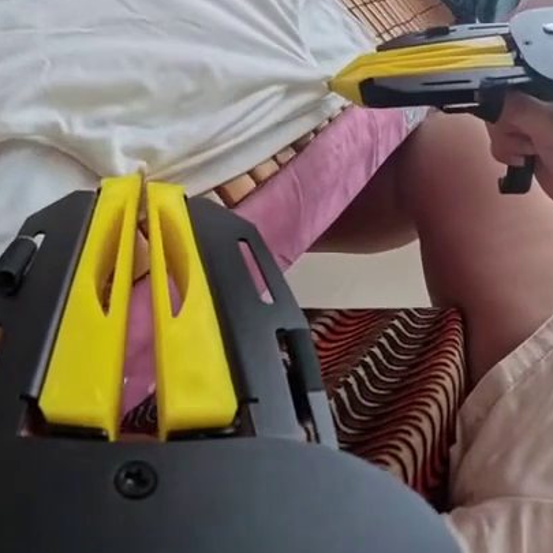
What is the depth separation between the spot at pixel x=120, y=116 and the spot at pixel x=475, y=187, the farther of the two? A rough figure will do.
Approx. 8 inches

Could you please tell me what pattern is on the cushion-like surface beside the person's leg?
It has a pattern of dark, wavy stripes.

Pick the nearer of the white t-shirt located at x=10, y=14 and the spot at pixel x=230, y=406.
The spot at pixel x=230, y=406

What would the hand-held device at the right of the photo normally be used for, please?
Gripping and picking up objects

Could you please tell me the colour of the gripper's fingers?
The gripper's fingers are bright yellow.

